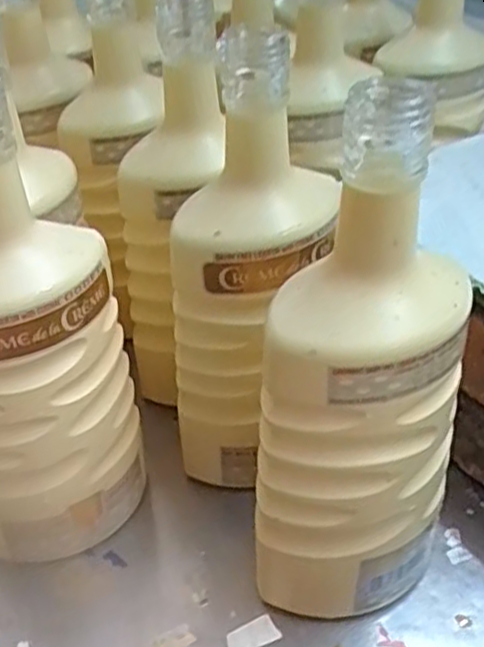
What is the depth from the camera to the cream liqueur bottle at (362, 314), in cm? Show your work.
Opposite edges: (403, 80), (324, 619)
Real size across the line of sight ≈ 23.5 cm
Size in pixels = √((403 − 324)² + (619 − 80)²) = 545 px
Focal length ≈ 750 px
Distance from the camera = focal length × real size ÷ size in pixels = 750 × 23.5 ÷ 545 = 32.3 cm
